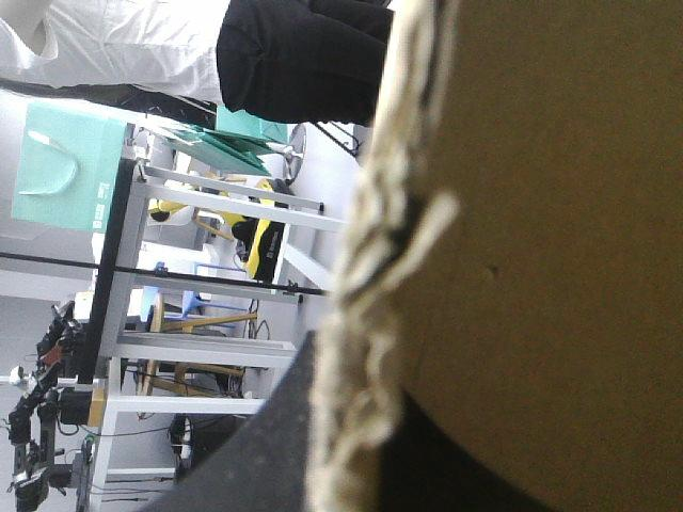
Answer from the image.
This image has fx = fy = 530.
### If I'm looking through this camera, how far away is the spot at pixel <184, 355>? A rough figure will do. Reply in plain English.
1.9 m.

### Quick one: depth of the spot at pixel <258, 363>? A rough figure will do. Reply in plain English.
It's roughly 2.0 m from the lens.

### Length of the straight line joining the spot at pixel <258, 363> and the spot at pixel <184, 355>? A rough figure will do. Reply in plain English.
About 0.3 m, straight-line.

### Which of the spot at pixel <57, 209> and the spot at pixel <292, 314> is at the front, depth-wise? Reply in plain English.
It looks like the spot at pixel <57, 209> is nearer.

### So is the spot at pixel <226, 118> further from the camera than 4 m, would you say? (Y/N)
N

